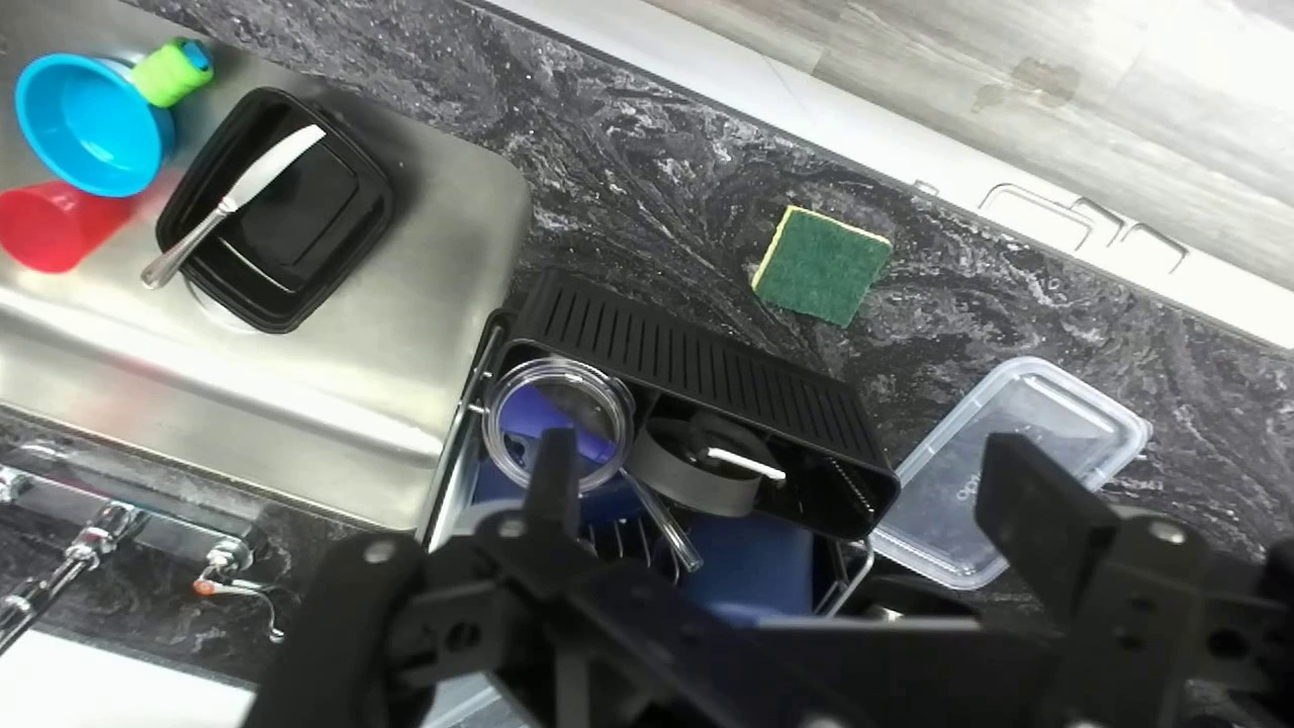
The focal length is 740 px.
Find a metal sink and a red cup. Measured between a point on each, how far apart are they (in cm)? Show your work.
Metal sink: at (435, 264), depth ~ 72.6 cm
Red cup: at (59, 224), depth ~ 66.0 cm
Difference in the image plane ~ 31.6 cm
Depth difference = 72.6 - 66.0 = 6.6 cm
Distance = sqrt(difference in the image plane**2 + depth difference**2) = sqrt(31.6**2 + 6.6**2) = 32.3 cm
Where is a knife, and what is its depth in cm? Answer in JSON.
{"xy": [240, 194], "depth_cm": 69.0}
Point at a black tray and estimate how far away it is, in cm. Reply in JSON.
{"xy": [318, 196], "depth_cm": 70.0}
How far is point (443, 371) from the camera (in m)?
0.786
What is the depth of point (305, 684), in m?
0.082
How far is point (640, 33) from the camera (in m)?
0.508
